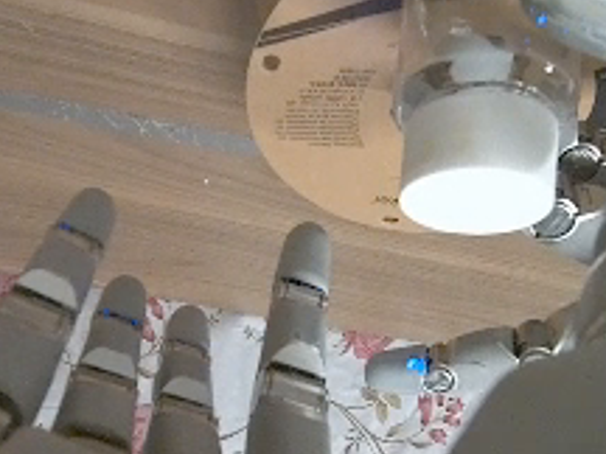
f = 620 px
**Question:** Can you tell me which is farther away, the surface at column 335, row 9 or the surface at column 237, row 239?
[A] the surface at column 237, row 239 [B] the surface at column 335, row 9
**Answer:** A

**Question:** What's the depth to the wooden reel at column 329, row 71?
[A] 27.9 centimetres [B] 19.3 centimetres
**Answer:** A

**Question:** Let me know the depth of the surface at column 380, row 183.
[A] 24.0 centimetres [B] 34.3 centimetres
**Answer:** B

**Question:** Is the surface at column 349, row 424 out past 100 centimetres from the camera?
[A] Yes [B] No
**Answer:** B

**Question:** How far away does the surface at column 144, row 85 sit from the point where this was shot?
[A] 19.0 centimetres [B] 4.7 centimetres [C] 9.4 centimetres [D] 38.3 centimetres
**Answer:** D

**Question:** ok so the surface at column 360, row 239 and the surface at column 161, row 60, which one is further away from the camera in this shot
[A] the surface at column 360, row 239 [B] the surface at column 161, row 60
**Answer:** A

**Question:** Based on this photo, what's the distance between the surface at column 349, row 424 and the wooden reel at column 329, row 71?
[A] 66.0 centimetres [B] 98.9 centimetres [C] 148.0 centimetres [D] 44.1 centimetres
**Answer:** D

